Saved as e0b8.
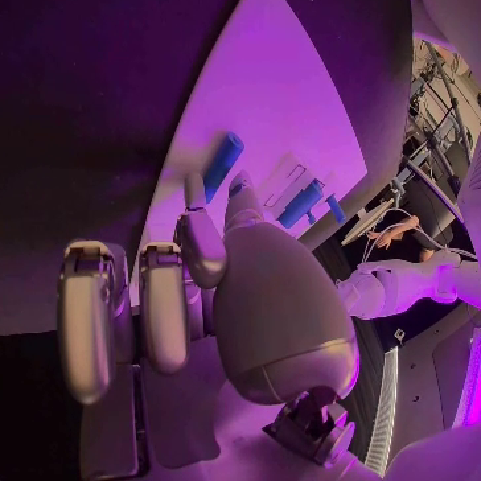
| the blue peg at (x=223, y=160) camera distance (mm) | 119 |
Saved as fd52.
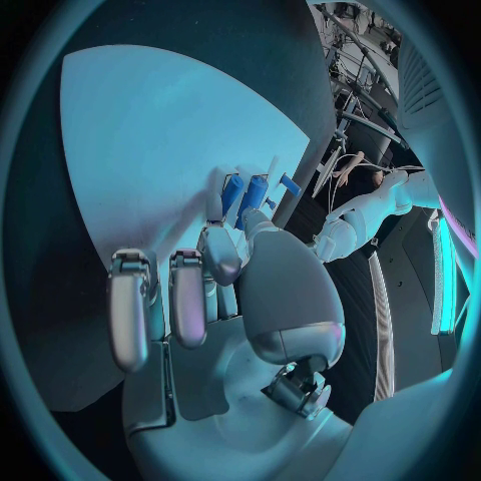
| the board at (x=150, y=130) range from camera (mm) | 63 |
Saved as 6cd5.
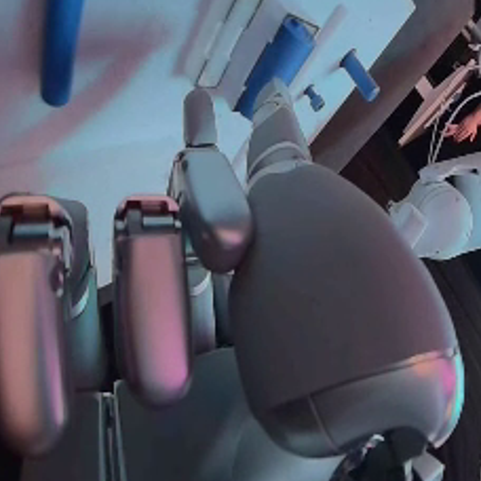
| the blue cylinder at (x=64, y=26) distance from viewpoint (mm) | 79 |
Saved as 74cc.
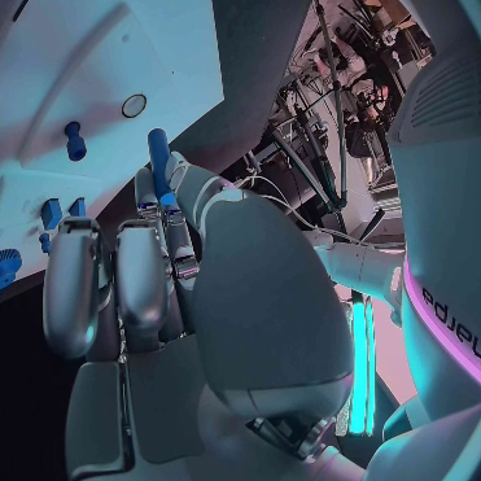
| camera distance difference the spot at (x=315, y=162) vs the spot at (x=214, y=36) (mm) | 556 |
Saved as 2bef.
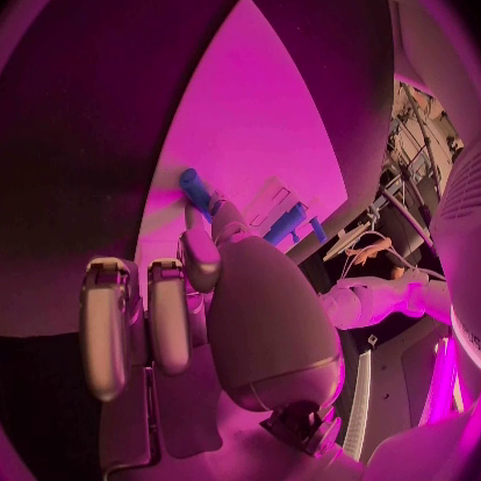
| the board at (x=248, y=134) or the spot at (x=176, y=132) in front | spot at (x=176, y=132) |
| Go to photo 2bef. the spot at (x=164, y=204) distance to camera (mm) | 121 |
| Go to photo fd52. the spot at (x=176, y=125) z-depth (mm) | 73 |
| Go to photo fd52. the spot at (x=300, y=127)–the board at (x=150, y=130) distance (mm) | 249 |
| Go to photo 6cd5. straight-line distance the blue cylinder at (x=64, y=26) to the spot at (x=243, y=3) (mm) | 86 |
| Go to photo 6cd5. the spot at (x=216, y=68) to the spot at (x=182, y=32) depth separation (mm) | 21 |
